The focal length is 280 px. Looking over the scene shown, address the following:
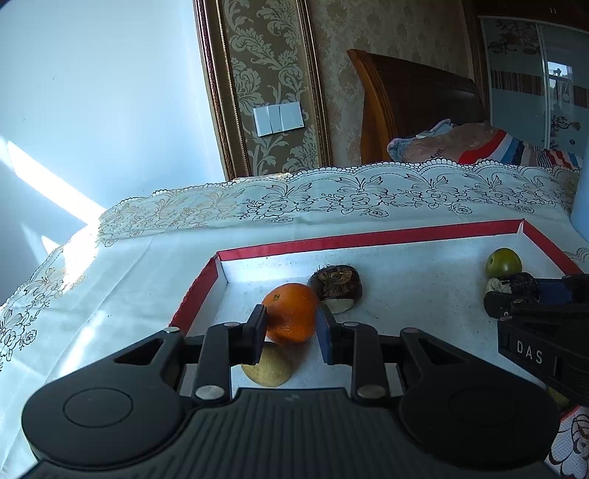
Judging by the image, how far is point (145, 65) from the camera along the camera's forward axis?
54.8 centimetres

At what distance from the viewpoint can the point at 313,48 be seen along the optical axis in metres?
0.770

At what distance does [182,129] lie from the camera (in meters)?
0.674

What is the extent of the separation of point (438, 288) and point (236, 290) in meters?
0.174

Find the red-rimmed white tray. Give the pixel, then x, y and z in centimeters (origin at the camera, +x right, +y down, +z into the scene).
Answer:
(368, 241), at (6.7, -0.4, 23.3)

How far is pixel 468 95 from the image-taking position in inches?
62.37

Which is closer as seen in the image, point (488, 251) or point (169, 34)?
point (488, 251)

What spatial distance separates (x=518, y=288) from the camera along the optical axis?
0.461ft

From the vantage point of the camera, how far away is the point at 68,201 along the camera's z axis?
1.861ft

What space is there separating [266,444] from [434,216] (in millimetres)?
332

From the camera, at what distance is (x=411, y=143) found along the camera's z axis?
3.191 feet

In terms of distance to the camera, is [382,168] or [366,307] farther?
[382,168]

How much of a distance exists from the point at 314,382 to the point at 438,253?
161mm

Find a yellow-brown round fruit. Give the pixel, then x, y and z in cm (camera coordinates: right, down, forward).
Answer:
[268, 367], at (-1.3, 6.7, 14.3)

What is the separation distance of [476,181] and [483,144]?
1004 mm

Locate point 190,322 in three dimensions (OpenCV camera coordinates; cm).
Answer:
(-7.3, 5.5, 18.5)

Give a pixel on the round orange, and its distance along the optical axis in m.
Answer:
[292,312], 0.165 m

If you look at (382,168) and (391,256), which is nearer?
(391,256)

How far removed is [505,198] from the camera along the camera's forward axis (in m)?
0.335

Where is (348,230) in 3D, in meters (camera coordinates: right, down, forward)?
(0.065, -0.017, 0.310)
